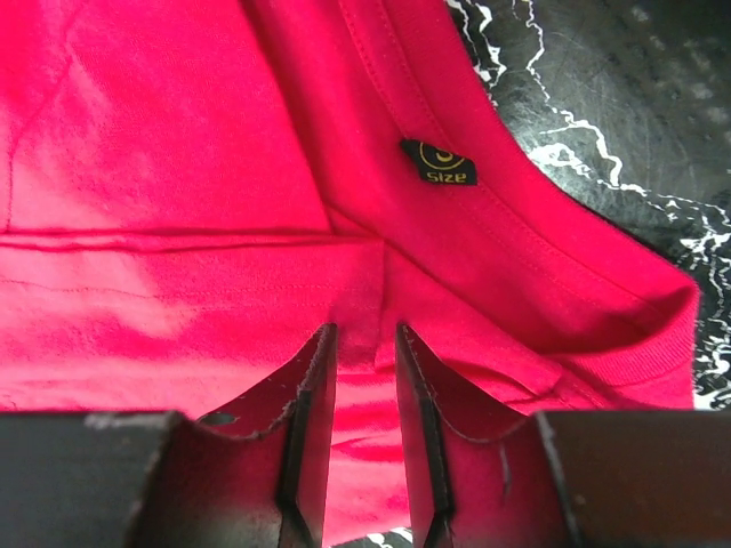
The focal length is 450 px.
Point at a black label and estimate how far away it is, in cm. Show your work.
Location: (440, 166)
Endpoints: (409, 156), (477, 180)
Size in pixels = √((477 - 409)² + (180 - 156)²) = 72 px
Physical size ≈ 2.0 cm
Depth = focal length · physical size / size in pixels = 450 · 2.0 / 72 = 12.5 cm
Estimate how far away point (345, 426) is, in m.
0.172
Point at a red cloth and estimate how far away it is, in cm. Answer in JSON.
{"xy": [214, 196], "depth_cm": 13.7}
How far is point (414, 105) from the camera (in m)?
0.121
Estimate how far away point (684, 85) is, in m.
0.111
